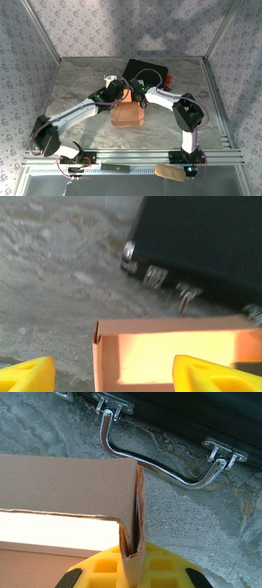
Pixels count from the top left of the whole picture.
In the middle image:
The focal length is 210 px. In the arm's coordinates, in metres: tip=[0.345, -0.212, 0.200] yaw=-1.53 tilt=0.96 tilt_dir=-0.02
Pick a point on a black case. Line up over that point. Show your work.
Black case: at (212, 232)
Going straight down, the gripper lands at: (101, 387)
Error right in the picture ≈ 0.149 m
Error up in the picture ≈ 0.195 m
Picture right, in the arm's axes = (cos(yaw), sin(yaw)) = (cos(-1.53), sin(-1.53)) = (0.041, -0.999)
Picture up, in the arm's axes = (-sin(yaw), cos(yaw)) = (0.999, 0.041)
Move = error right × picture right + error up × picture up = 0.149 × (0.041, -0.999) + 0.195 × (0.999, 0.041) = (0.201, -0.141) m
Goal = tip + move = (0.345, -0.212) + (0.201, -0.141) = (0.546, -0.353) m
Length of the move = √(0.201² + (-0.141)²) = 0.246 m
Lined up before the move (within 0.02 m)? 0.246 ≥ 0.02, so no
